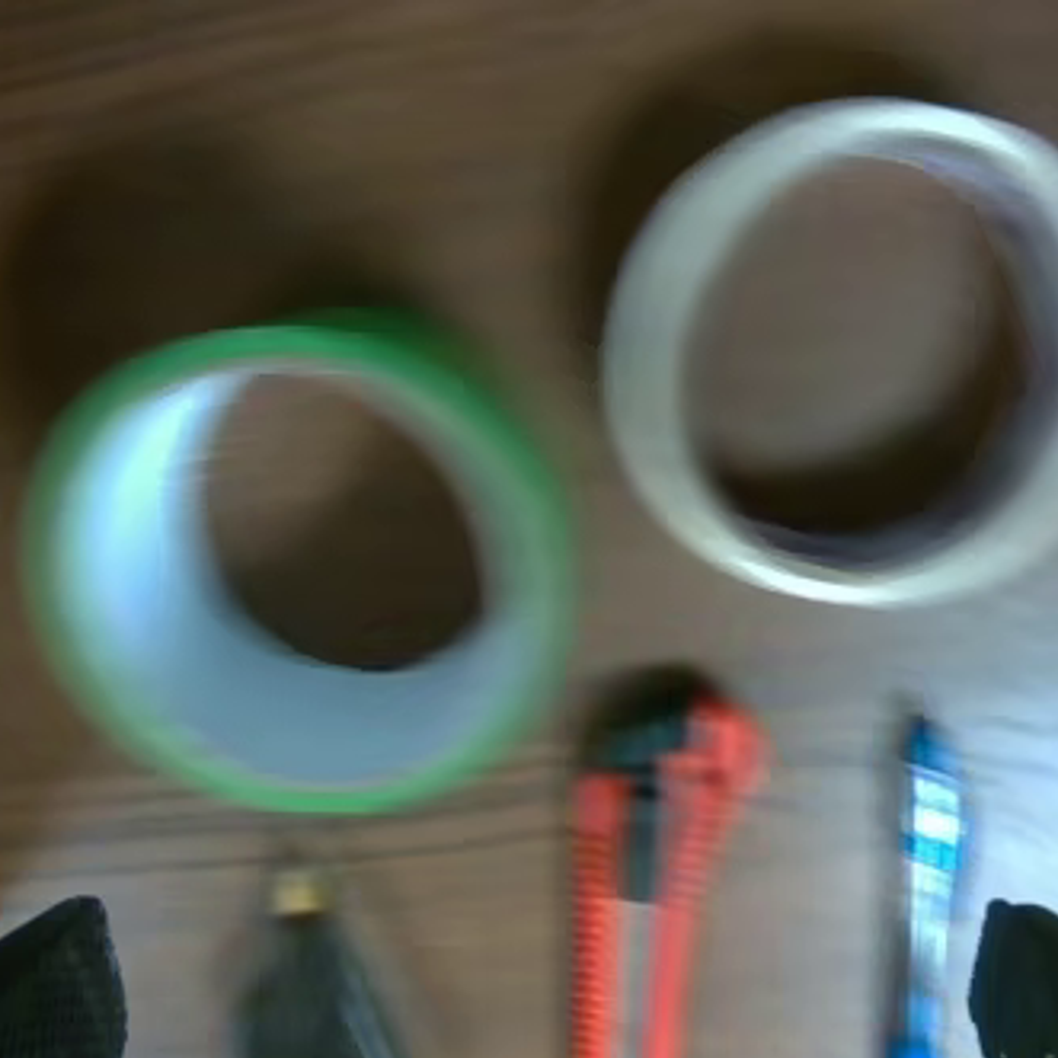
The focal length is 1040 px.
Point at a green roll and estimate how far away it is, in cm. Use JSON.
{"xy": [292, 733], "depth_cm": 20.9}
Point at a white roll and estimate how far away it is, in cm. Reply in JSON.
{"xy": [1030, 493], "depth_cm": 19.8}
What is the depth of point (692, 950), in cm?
26.2
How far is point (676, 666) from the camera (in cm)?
23.7
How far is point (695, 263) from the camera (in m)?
0.21
